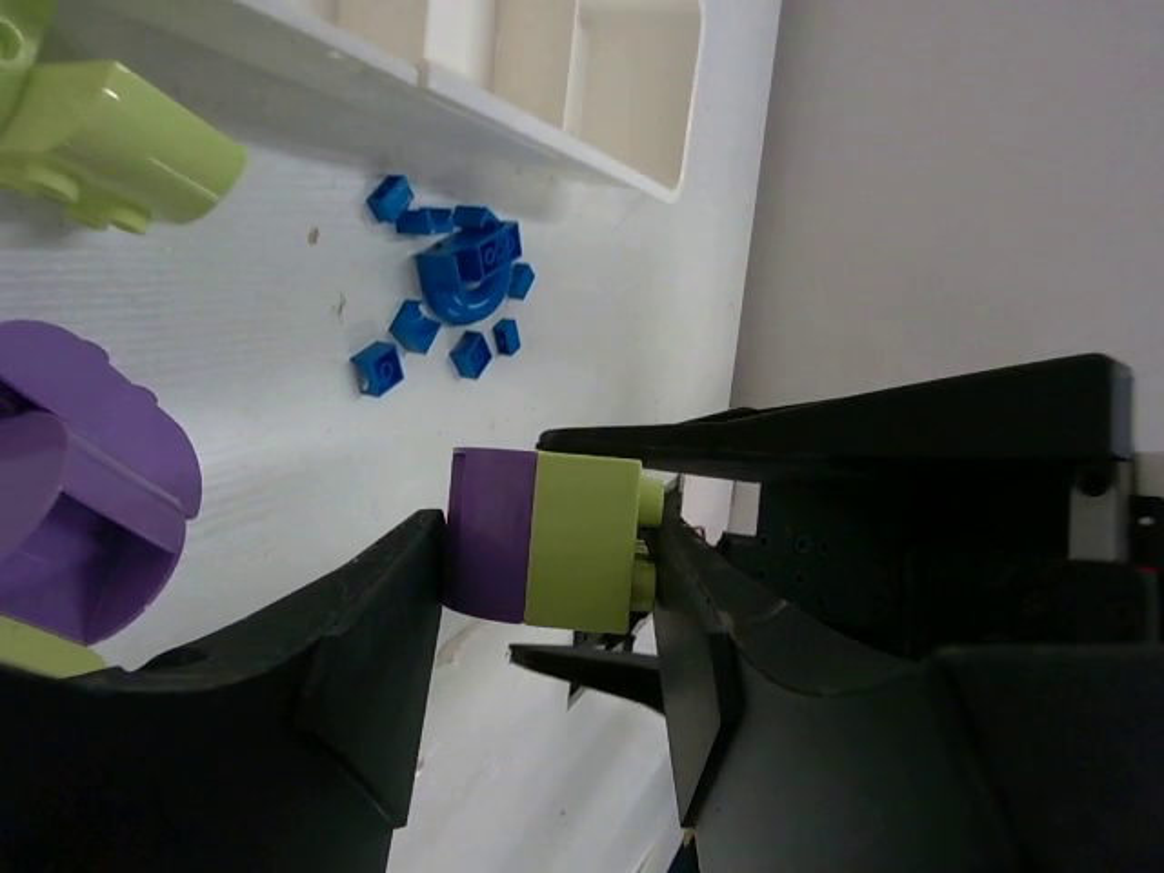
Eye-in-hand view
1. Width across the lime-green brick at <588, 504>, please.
approx. 0.8 inches
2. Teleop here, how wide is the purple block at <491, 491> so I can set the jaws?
approx. 0.6 inches
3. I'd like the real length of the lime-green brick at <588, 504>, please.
approx. 1.2 inches
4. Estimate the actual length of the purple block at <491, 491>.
approx. 1.2 inches
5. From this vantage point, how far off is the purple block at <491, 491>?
approx. 5.3 inches
